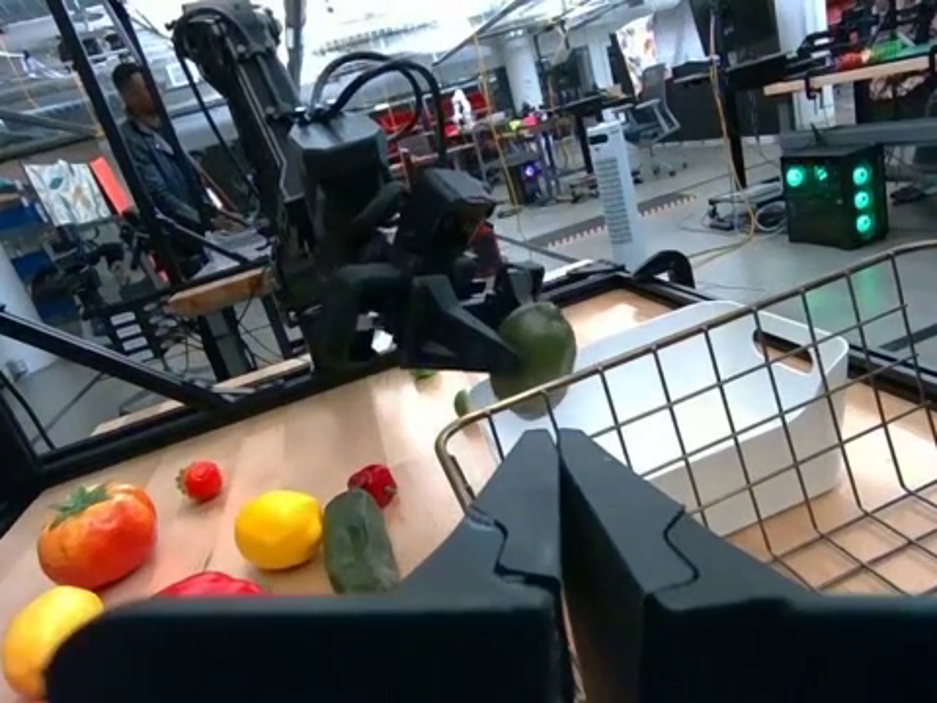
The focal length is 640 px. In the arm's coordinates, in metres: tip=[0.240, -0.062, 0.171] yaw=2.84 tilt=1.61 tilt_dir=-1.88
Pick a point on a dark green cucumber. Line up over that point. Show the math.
Dark green cucumber: at (362, 567)
Going straight down, the gripper lands: below the image
Gap right in the image ~ -0.124 m
Gap up in the image ~ 0.199 m
Image right, in the arm's axes = (cos(yaw), sin(yaw)) = (cos(2.84), sin(2.84)) = (-0.955, 0.297)
Image up, in the arm's axes = (-sin(yaw), cos(yaw)) = (-0.297, -0.955)
Move = gap right * image right + gap up * image up = -0.124 * (-0.955, 0.297) + 0.199 * (-0.297, -0.955) = (0.059, -0.227) m
New position = tip + move = (0.240, -0.062) + (0.059, -0.227) = (0.299, -0.289) m
Distance to move = sqrt(0.059**2 + (-0.227)**2) = 0.235 m
Already lined up (within 0.02 m)? 0.235 >= 0.02, so no
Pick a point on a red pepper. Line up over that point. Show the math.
Red pepper: at (373, 479)
Going straight down, the gripper lands: below the image
Gap right in the image ~ -0.141 m
Gap up in the image ~ 0.316 m
Image right, in the arm's axes = (cos(yaw), sin(yaw)) = (cos(2.84), sin(2.84)) = (-0.955, 0.297)
Image up, in the arm's axes = (-sin(yaw), cos(yaw)) = (-0.297, -0.955)
Move = gap right * image right + gap up * image up = -0.141 * (-0.955, 0.297) + 0.316 * (-0.297, -0.955) = (0.041, -0.344) m
New position = tip + move = (0.240, -0.062) + (0.041, -0.344) = (0.281, -0.406) m
Distance to move = sqrt(0.041**2 + (-0.344)**2) = 0.346 m
Already lined up (within 0.02 m)? 0.346 >= 0.02, so no
